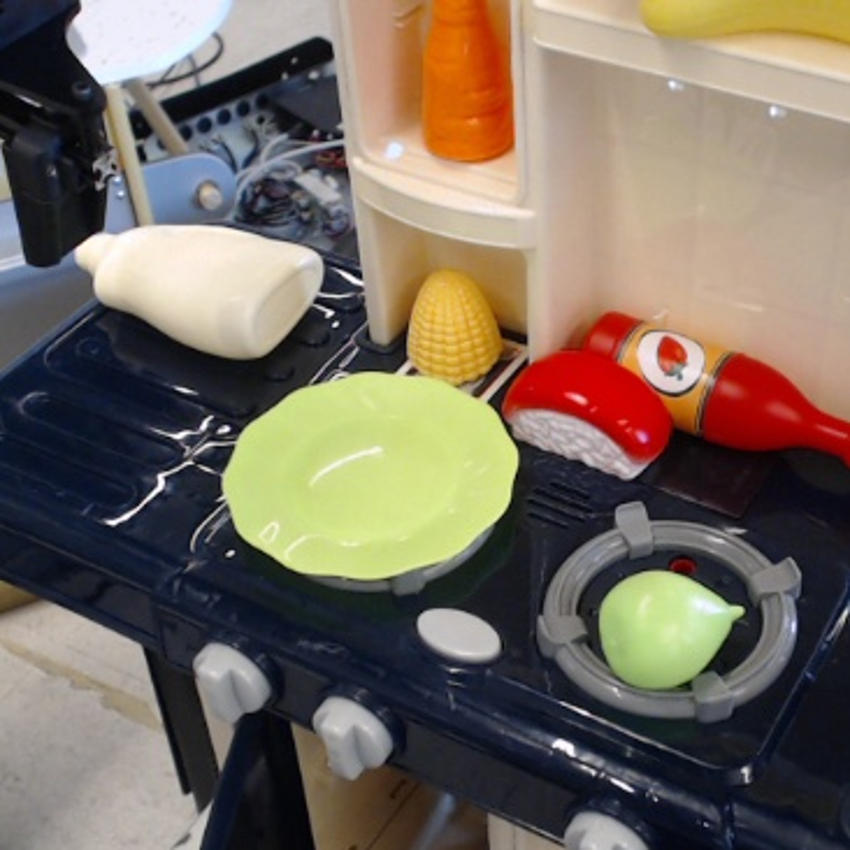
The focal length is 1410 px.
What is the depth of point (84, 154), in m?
0.41
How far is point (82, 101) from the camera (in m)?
0.40
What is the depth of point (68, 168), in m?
0.41
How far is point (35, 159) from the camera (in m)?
0.41
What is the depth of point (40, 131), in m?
0.41
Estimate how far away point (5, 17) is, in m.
0.40
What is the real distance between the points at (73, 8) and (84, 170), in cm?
5.3
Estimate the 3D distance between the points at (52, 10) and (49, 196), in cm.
5.4
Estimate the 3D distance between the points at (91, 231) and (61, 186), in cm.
3.6
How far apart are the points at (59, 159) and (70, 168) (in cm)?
0.4
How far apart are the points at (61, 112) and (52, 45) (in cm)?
2.0
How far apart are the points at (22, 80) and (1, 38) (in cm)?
1.7
